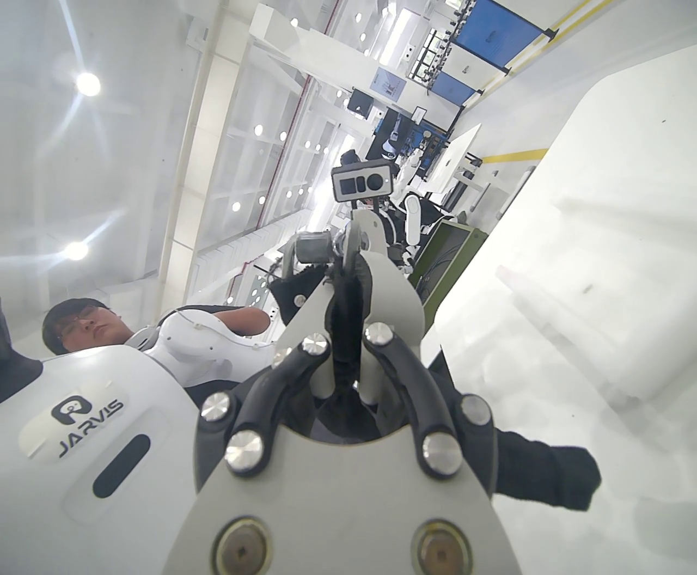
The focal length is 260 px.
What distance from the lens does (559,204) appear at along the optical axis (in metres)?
0.407

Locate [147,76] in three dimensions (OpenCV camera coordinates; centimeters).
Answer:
(-250.4, -251.6, 304.4)

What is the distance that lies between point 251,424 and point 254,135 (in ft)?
19.425

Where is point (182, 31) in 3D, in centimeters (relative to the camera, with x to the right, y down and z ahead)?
(-214.8, -321.8, 314.1)

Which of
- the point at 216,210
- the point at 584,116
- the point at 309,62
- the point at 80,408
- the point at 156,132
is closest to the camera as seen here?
the point at 80,408

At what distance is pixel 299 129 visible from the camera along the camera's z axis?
18.858ft

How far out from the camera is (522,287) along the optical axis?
1.275 ft

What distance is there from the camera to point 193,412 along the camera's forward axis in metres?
0.344

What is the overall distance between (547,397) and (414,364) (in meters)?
0.310

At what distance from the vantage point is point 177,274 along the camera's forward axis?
448.0 centimetres

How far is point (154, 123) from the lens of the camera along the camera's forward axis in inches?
134.55

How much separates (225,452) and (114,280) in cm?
529.0

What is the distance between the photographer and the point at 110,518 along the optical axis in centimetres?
21.8

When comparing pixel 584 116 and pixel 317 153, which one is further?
pixel 317 153

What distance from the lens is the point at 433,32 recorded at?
4597 mm

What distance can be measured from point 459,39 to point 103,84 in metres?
4.600

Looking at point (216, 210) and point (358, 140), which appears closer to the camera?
point (216, 210)
